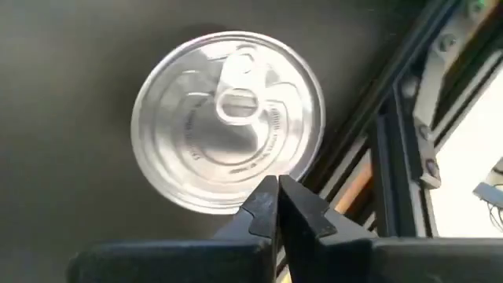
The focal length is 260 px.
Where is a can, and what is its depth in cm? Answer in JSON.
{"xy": [228, 121], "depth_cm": 14.2}
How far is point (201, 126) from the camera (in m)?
0.14
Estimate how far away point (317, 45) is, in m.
0.14
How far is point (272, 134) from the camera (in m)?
0.15
